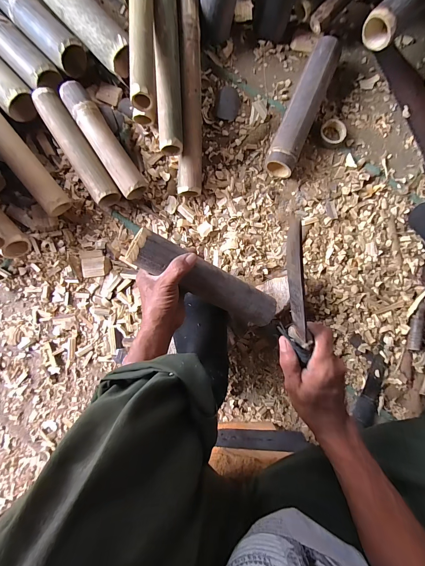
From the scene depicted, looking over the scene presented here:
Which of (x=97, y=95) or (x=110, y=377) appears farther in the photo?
(x=97, y=95)

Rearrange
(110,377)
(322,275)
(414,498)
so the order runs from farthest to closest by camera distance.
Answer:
(322,275)
(414,498)
(110,377)

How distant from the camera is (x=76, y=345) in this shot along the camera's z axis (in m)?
0.572

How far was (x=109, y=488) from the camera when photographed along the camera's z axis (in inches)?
5.52

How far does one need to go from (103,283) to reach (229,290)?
0.298m

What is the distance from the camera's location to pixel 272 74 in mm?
576

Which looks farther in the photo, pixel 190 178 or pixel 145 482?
pixel 190 178

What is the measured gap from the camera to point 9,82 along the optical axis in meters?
0.515

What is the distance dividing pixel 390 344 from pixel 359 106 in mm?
511

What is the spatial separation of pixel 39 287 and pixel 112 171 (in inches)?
11.73

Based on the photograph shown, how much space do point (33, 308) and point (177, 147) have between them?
454mm

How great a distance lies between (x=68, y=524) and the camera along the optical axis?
118 mm

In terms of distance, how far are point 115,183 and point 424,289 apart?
66.8cm

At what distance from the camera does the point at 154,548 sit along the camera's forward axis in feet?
0.475

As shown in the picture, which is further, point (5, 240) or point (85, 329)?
point (85, 329)

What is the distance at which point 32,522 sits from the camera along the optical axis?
0.119 meters

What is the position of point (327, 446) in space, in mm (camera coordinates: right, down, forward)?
(144, 205, 332)

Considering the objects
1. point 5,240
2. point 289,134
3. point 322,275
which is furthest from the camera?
point 322,275

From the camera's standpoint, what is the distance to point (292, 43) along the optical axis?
572 mm

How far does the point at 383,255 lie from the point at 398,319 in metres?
0.138

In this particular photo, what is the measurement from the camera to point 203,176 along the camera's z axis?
22.57 inches

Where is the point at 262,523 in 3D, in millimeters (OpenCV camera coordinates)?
(49, 239, 263)

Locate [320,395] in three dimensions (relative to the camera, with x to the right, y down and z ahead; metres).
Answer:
(0.131, 0.137, 0.322)
